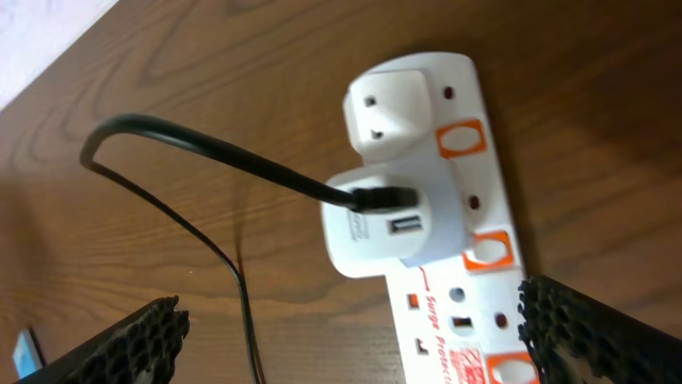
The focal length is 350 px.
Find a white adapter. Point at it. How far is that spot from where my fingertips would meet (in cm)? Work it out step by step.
Where the fingertips would meet: pixel (337, 317), depth: about 9.5 cm
White adapter: pixel (441, 246), depth: about 13.9 cm
Ahead = object depth - fingertip depth = 13.9 - 9.5 = 4.4 cm
Right of the fingertips: about 4.2 cm
Down from the fingertips: about -1.2 cm
Straight-line distance = sqrt(ahead^2 + right^2 + down^2) = sqrt(4.4^2 + 4.2^2 + (-1.2)^2) = 6.2 cm
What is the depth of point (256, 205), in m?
0.267
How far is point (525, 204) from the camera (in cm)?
17.2
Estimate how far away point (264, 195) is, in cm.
26.3
